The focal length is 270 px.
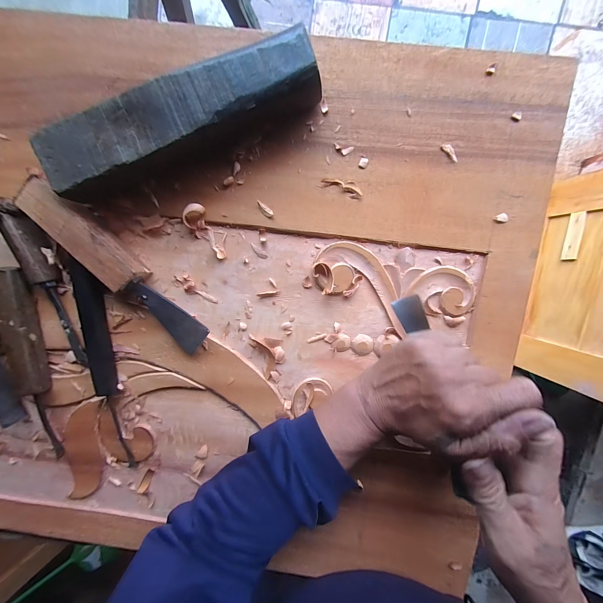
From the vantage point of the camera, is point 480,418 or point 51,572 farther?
point 51,572

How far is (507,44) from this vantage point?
39.40 inches

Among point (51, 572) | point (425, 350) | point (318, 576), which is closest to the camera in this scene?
point (425, 350)

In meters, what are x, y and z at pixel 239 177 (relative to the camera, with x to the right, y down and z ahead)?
(-0.063, -0.127, 0.273)

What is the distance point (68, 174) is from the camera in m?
0.236

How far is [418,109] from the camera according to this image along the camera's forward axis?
258 millimetres

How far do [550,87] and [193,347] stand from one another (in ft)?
1.410

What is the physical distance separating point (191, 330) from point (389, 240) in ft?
0.751

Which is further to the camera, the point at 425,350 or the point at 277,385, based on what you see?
the point at 277,385

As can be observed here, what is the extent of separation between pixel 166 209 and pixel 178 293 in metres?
0.090

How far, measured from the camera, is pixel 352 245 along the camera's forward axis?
27.8 centimetres

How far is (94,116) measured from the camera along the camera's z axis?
0.761 ft

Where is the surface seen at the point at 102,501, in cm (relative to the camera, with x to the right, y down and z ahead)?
(-24.4, 24.5, 32.8)

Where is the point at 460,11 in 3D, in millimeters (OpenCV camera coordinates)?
(598, -1087, 1003)

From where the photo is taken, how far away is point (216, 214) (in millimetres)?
280

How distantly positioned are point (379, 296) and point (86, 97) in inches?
14.27

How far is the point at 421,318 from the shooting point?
0.822ft

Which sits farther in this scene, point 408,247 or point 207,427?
point 207,427

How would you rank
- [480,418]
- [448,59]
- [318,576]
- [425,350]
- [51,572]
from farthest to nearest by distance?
[51,572] > [318,576] > [448,59] > [425,350] > [480,418]

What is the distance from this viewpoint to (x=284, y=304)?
0.293 meters

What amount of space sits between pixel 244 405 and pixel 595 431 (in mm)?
1410

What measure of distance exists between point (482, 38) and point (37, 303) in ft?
5.109

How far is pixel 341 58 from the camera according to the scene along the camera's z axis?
0.256 meters
